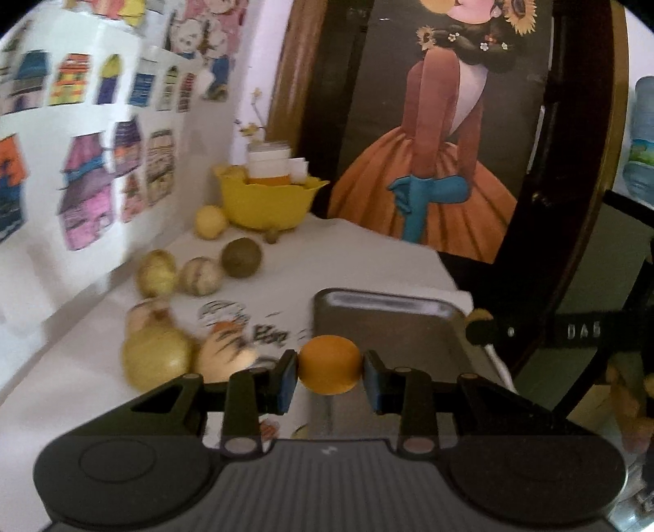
Tell which is farther away: the brown kiwi located at (240,258) or the surface at (205,361).
the brown kiwi located at (240,258)

Can you tell how far the metal tray located at (392,323) is from the camera?
about 36.6 cm

What depth would a depth sensor at the camera report for the lemon located at (209,220)?
about 45.6 cm

what depth is the surface at (554,101) at
about 65.7 cm

Where along the depth axis is the yellow bowl located at (267,202), counting from the camera?
about 48.7 cm

Less than 77 cm from the camera: is that where the surface at (199,41) is?
yes

how about the surface at (408,243), is it farther than 120 cm from the camera
no

Check whether the surface at (275,113) lies at a greater depth than the surface at (253,391).
yes

